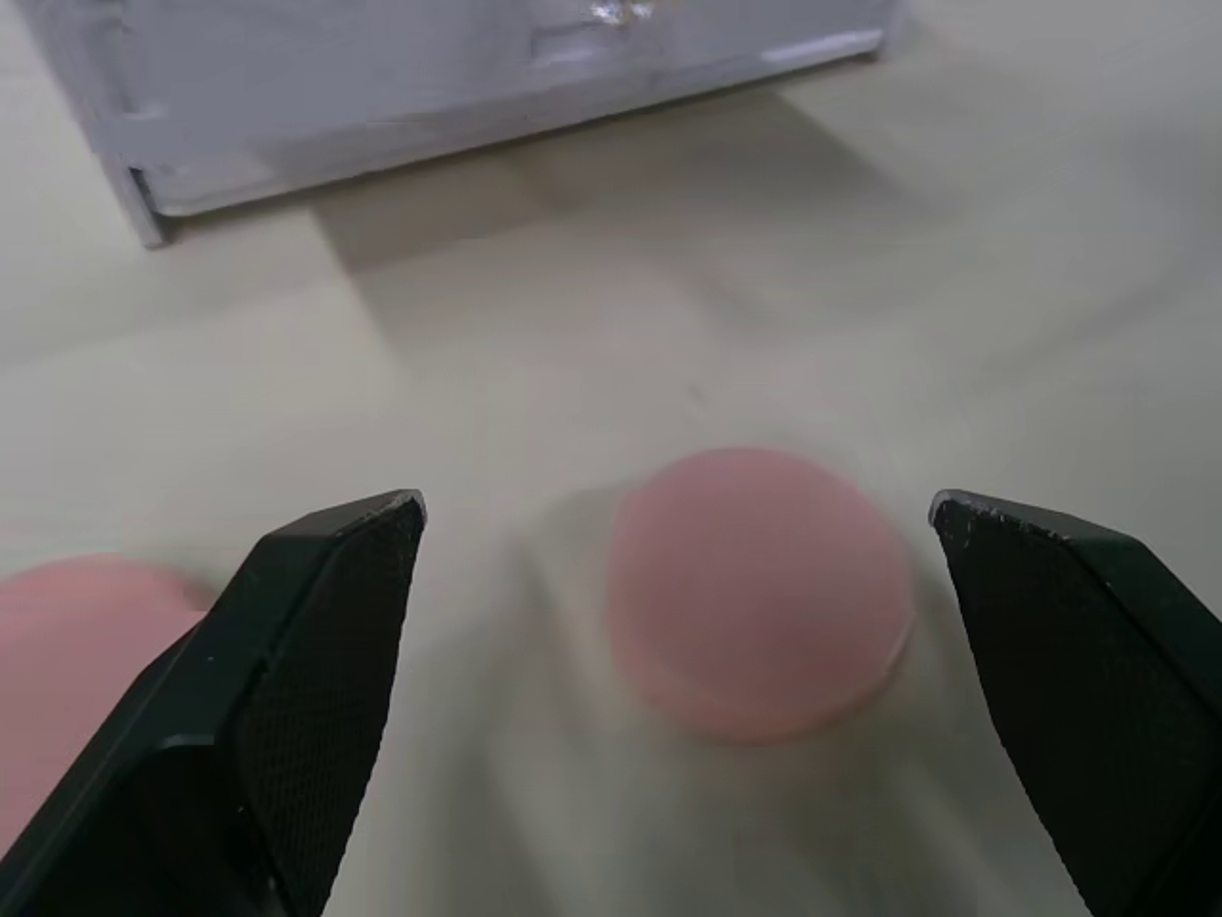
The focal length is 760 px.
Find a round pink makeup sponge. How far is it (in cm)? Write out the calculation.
Pixel: (760, 591)
Endpoints: (608, 595), (909, 595)
Span in the image = 909 - 608 = 301 px
Actual span ≈ 4.9 cm
Distance = focal length × actual span / span in the image = 760 × 4.9 / 301 = 12.4 cm
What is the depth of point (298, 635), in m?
0.063
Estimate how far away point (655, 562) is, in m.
0.124
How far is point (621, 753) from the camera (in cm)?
11.6
